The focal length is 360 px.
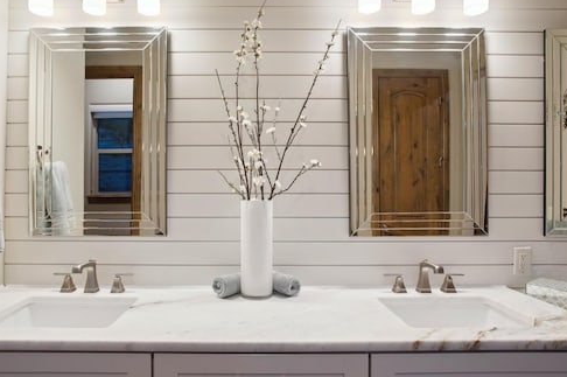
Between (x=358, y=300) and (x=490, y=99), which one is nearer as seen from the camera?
(x=358, y=300)

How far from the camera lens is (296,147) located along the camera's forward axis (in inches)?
61.1

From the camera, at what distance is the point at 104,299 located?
4.37ft

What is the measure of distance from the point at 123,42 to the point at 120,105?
27cm

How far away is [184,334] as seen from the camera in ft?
3.24

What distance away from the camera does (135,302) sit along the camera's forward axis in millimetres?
1312

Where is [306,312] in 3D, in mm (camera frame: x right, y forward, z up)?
(73, 1204, -411)

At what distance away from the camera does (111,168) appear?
147 cm

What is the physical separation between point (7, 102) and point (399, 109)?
1.65 m

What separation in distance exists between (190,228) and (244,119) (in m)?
0.51

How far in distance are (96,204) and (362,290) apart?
1163 millimetres

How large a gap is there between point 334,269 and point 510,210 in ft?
2.56

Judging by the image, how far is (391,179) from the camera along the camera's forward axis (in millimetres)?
1549

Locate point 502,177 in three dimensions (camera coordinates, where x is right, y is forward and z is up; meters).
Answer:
(0.92, 1.60, 0.04)

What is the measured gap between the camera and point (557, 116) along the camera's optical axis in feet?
5.25

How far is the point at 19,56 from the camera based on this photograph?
4.84ft

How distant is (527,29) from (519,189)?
0.68 m

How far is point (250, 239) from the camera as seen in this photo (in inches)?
53.0

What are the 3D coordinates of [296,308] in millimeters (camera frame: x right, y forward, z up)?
(43, 1237, -411)
